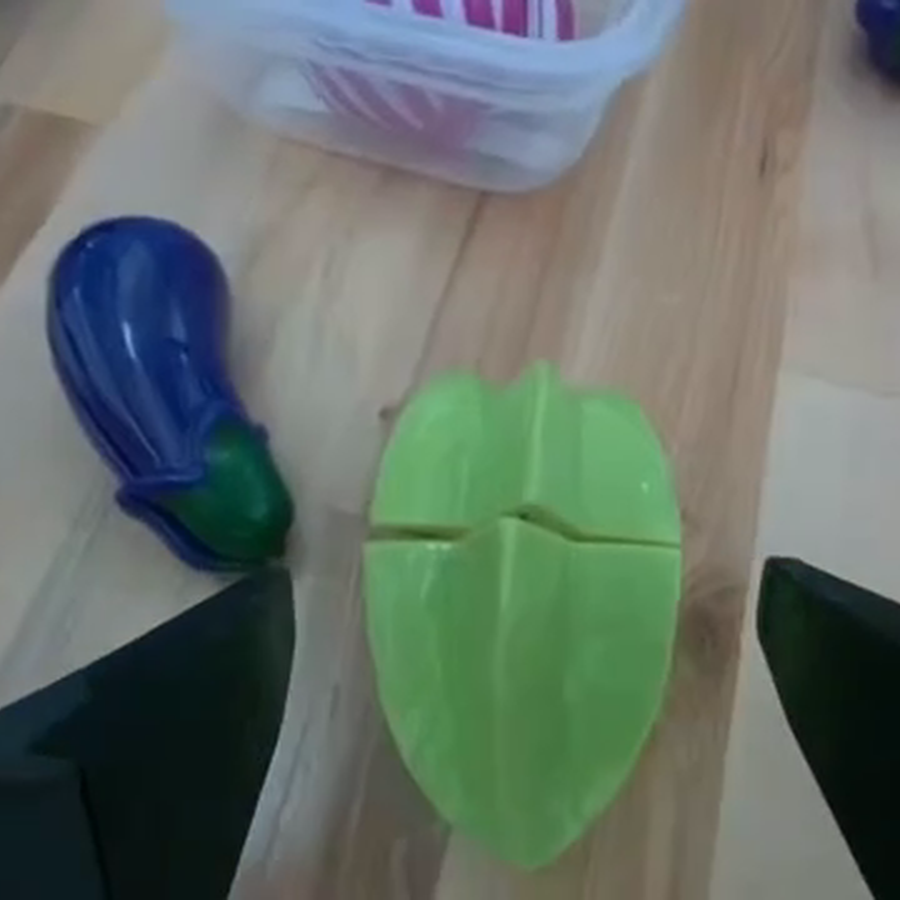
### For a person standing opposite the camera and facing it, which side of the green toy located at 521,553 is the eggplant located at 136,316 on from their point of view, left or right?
right

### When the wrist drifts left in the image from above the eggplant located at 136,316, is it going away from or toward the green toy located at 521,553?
away from

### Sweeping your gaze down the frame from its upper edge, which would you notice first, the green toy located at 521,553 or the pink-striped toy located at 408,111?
the pink-striped toy

